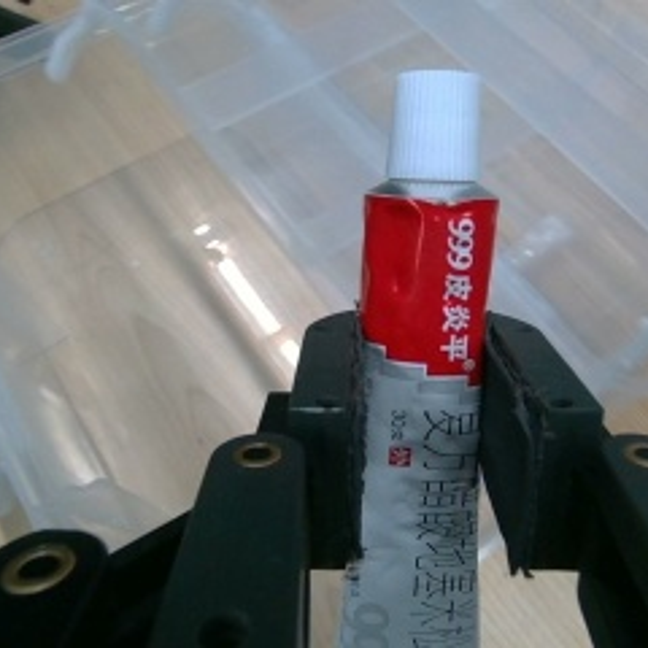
Prompt: Width of the white cap at pixel 433,155 please. Give it in cm.
Response: Maybe 1.4 centimetres.

